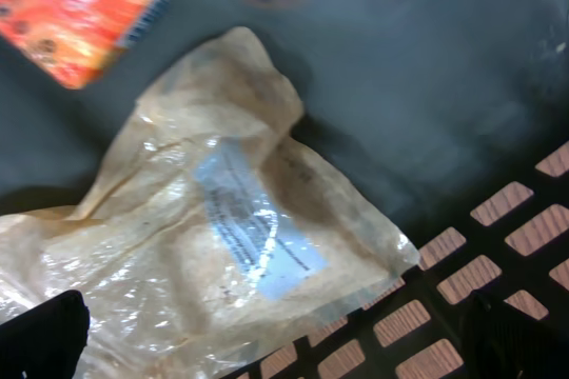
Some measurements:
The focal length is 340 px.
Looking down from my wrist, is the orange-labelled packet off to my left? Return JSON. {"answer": true}
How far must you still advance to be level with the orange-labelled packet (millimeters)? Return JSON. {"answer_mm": 77}
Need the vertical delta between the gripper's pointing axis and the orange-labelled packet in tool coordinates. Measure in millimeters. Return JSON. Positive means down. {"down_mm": -69}
